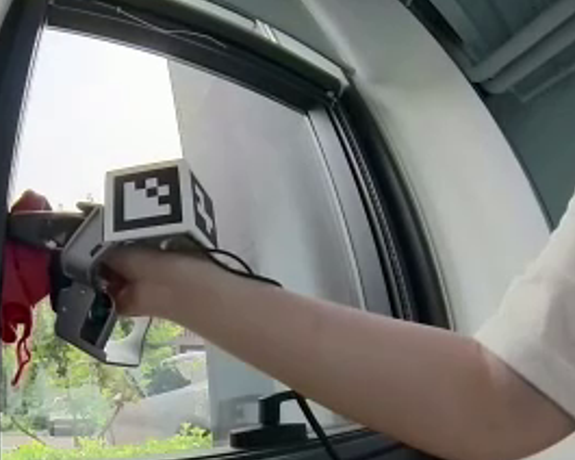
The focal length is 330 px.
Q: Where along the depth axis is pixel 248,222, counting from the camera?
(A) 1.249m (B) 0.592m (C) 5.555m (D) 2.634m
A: (B) 0.592m
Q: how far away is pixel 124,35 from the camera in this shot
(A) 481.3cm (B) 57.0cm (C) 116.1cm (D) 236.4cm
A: (B) 57.0cm
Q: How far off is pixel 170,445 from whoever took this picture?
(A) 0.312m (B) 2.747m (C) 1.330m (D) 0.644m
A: (A) 0.312m
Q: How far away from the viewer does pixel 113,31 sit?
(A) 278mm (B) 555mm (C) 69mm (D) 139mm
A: (B) 555mm
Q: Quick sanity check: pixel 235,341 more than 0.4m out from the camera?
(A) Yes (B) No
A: (B) No
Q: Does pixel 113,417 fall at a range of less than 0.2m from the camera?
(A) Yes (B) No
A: (B) No
